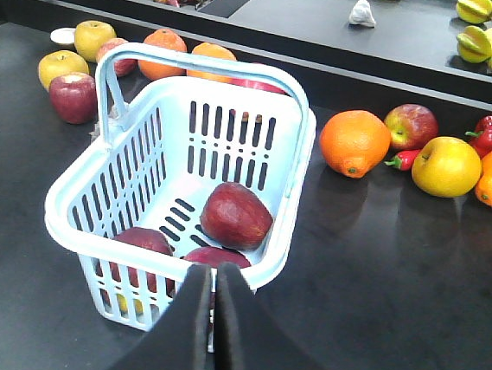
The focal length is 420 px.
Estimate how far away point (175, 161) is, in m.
0.57
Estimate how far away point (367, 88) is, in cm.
72.6
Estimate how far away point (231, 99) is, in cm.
50.0
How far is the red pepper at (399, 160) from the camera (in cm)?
60.8
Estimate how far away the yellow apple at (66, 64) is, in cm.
70.0
